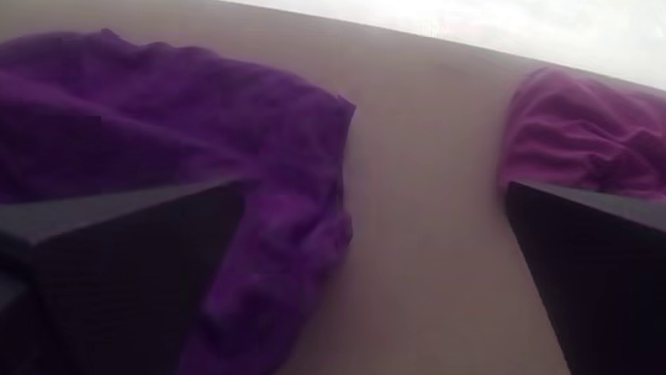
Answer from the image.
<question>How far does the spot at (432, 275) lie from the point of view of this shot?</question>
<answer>30.4 cm.</answer>
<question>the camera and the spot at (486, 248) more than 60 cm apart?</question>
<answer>No.</answer>
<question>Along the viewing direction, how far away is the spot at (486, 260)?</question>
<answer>30.5 cm.</answer>
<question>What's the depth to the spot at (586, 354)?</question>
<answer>7.3 cm.</answer>
